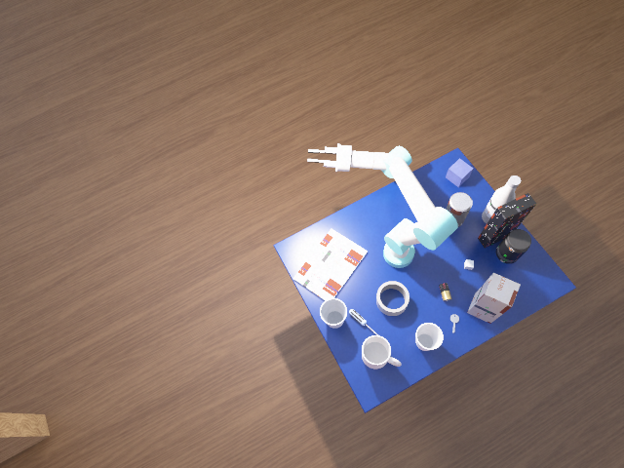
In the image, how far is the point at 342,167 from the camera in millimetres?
1395

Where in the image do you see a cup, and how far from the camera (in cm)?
[333,312], 133.1 cm

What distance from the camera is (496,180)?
2189mm

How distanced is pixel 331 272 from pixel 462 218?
1.432ft

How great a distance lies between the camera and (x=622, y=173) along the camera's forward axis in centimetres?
214.2

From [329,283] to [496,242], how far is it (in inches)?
21.20

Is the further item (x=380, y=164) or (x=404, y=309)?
(x=380, y=164)

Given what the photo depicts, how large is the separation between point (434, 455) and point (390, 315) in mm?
800

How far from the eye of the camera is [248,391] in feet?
6.219

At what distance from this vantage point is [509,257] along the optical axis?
1.300 meters

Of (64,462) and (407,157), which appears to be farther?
(64,462)

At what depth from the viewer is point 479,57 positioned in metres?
2.513

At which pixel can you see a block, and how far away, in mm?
(458, 173), 1424 mm

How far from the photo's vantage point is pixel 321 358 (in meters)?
1.923

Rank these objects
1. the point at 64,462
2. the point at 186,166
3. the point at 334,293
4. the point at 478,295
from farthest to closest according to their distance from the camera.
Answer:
1. the point at 186,166
2. the point at 64,462
3. the point at 334,293
4. the point at 478,295

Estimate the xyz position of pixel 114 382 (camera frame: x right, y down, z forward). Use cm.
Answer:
(-88.2, 66.4, 196.4)

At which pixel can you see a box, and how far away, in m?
[506, 219], 1.190 m

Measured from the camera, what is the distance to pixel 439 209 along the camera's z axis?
1.051 meters

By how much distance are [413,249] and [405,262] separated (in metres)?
0.054

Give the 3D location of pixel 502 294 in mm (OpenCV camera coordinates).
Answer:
(482, 154, 1113)
